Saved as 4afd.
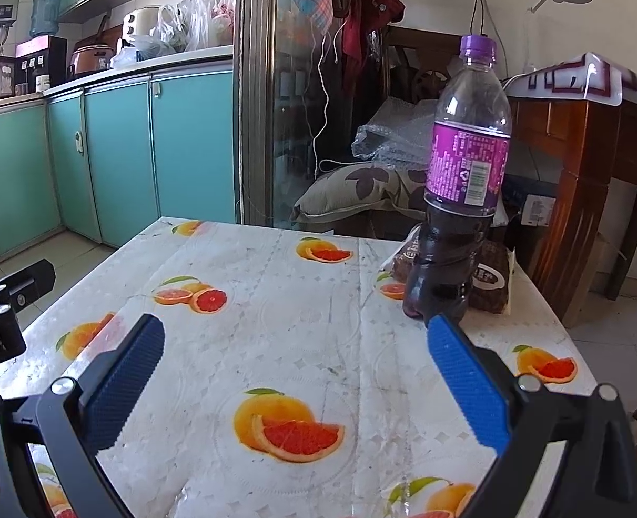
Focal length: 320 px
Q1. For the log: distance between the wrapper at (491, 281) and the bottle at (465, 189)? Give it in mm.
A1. 139

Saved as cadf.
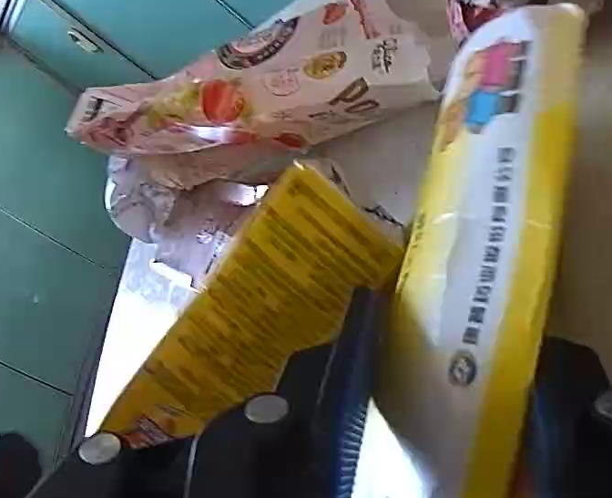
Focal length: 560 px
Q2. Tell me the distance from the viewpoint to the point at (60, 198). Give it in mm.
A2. 1584

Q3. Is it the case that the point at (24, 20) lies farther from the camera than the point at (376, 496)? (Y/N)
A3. Y

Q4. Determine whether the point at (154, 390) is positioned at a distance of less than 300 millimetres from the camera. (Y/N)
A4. Y

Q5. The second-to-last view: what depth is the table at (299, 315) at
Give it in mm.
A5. 293

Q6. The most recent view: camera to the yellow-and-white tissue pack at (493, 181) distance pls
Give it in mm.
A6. 99

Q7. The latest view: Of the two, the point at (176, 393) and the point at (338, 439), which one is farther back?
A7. point at (176, 393)

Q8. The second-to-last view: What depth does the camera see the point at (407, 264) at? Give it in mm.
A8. 337

